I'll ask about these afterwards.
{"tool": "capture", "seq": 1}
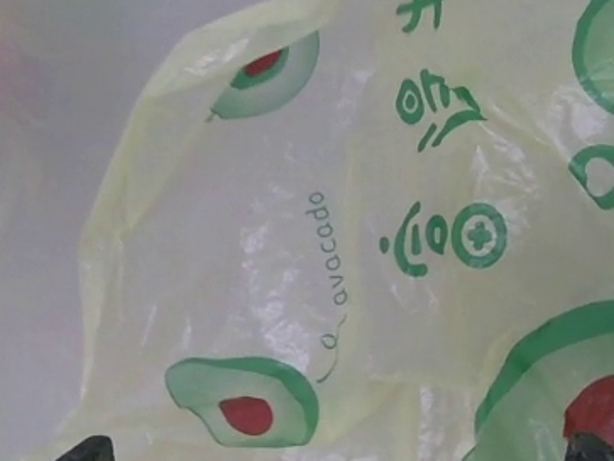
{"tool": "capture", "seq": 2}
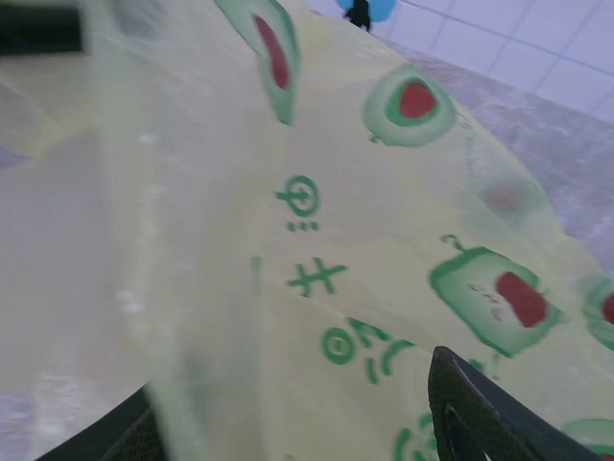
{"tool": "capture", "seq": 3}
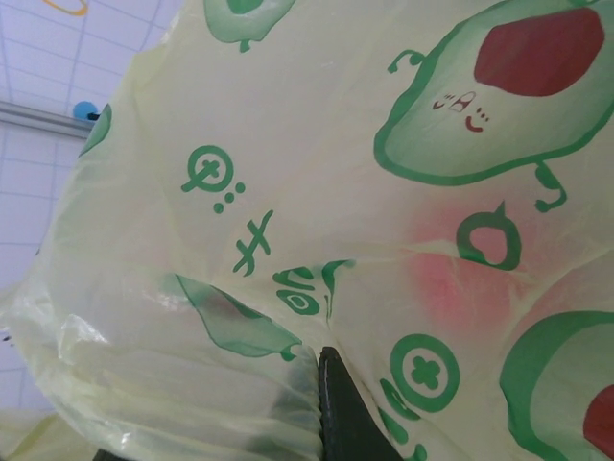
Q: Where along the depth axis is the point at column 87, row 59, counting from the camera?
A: ~606 millimetres.
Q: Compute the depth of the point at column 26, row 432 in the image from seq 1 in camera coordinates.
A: ~343 millimetres.
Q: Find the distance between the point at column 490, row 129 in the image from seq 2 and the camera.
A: ~400 millimetres.
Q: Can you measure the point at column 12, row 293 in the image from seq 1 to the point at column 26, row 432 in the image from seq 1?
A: ~96 millimetres.
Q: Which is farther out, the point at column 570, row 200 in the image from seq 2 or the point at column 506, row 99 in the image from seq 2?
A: The point at column 506, row 99 in the image from seq 2.
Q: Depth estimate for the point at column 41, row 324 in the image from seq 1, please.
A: ~373 millimetres.
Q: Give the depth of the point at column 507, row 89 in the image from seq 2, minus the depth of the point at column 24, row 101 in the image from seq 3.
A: -251 millimetres.
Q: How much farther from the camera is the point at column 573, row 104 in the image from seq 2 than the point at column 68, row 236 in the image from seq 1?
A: 67 millimetres.
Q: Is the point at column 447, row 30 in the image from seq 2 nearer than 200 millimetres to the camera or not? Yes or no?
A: No.
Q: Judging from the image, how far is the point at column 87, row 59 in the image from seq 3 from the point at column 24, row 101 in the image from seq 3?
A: ~197 millimetres.
